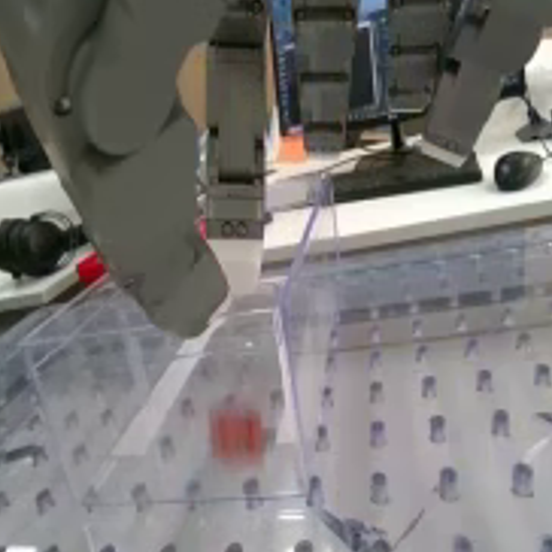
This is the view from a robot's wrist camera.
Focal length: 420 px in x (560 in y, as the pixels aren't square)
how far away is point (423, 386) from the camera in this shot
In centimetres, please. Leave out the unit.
19.0

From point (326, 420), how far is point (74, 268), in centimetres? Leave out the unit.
78.3

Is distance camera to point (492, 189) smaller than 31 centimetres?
No

